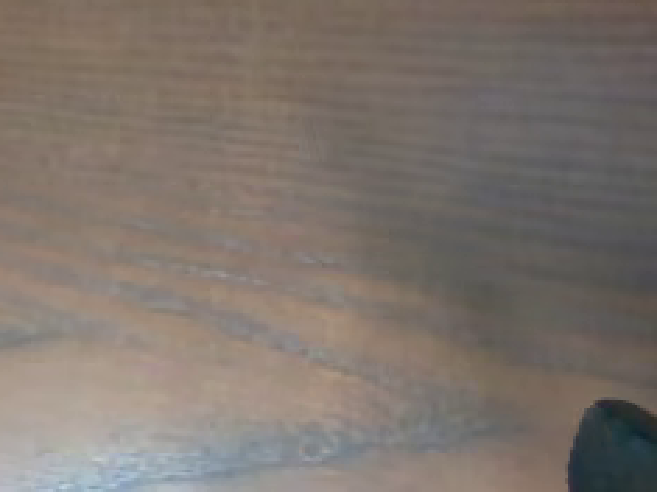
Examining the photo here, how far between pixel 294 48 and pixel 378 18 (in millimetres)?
23

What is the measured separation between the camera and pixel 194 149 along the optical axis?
24.1cm

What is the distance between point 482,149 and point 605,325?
47 millimetres

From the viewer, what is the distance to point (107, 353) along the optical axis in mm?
232

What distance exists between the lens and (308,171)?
0.234 m

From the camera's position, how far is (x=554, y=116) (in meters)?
0.228

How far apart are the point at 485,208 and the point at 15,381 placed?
0.126 metres

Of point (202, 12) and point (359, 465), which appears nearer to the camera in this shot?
point (359, 465)

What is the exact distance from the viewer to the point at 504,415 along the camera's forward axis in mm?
216

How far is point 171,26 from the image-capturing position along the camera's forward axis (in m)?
0.250

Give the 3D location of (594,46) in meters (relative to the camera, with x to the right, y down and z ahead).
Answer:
(0.061, -0.048, 0.230)

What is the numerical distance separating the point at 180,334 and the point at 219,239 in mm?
26

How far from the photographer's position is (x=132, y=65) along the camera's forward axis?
24.9cm

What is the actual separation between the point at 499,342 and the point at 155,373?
0.266 ft

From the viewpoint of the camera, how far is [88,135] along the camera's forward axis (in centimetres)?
24.7

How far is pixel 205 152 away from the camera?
0.240 metres

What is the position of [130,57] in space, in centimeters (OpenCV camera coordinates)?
(-5.6, -5.3, 25.0)

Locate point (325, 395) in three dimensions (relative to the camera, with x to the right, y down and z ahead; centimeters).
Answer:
(-0.2, 3.5, 22.2)

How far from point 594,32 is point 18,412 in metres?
0.171

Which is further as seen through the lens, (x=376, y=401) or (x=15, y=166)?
(x=15, y=166)
